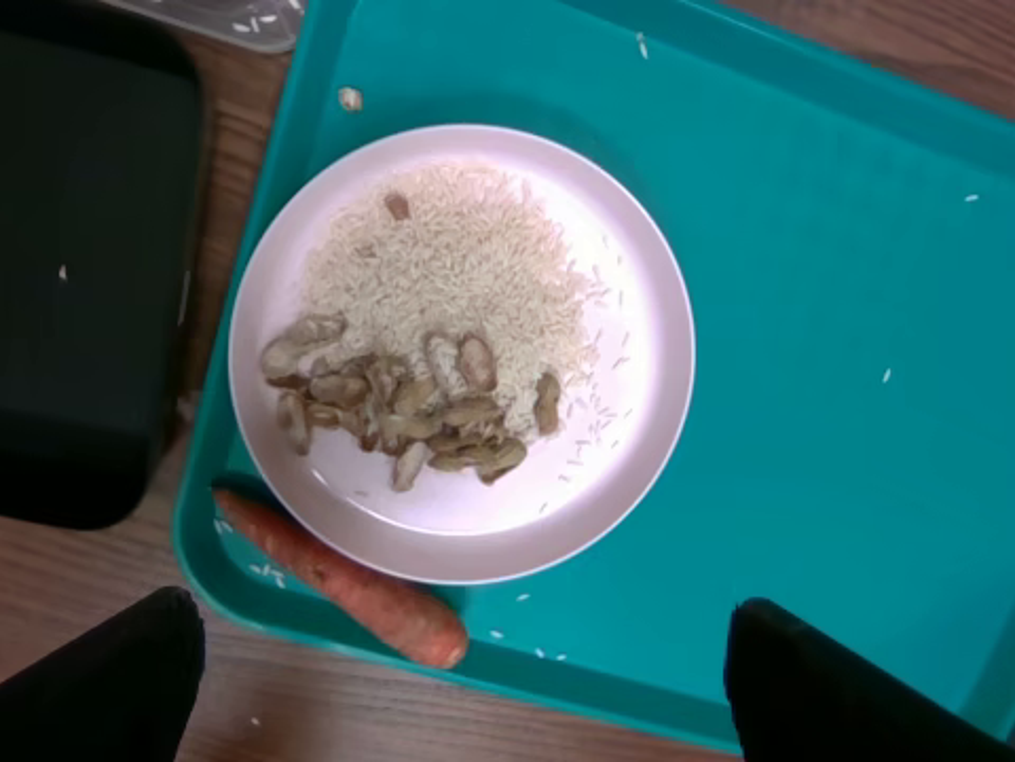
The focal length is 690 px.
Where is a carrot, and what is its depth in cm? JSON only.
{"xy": [407, 617], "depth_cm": 29.2}
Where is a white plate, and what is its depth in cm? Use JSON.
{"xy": [457, 532], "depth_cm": 30.8}
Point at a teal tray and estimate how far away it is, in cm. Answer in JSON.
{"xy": [895, 490], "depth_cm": 32.1}
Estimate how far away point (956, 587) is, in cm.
33.4
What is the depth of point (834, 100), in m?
0.280
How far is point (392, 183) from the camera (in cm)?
27.1
